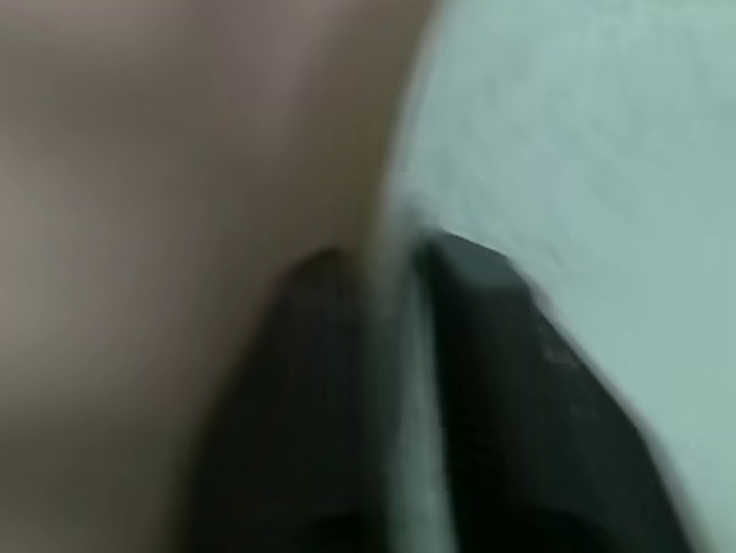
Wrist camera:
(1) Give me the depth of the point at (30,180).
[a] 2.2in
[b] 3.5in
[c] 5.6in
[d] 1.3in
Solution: b
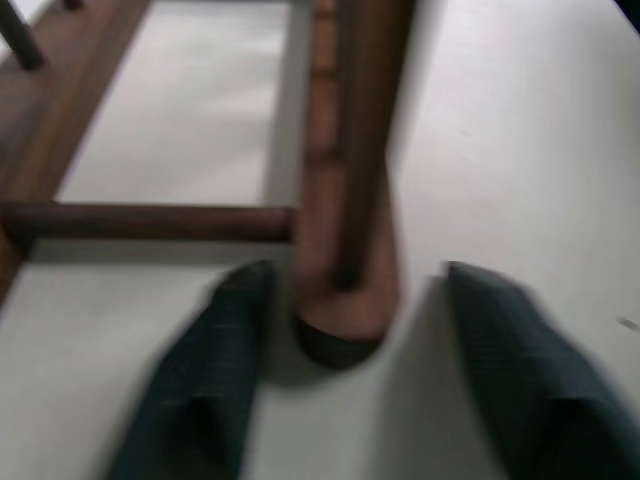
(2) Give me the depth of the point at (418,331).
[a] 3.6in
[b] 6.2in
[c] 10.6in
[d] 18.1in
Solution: a
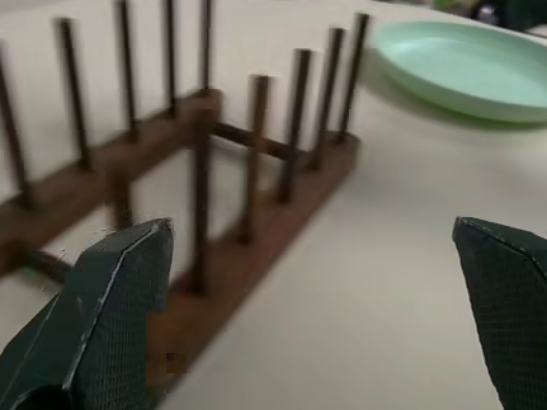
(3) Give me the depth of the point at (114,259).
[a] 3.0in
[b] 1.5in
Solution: a
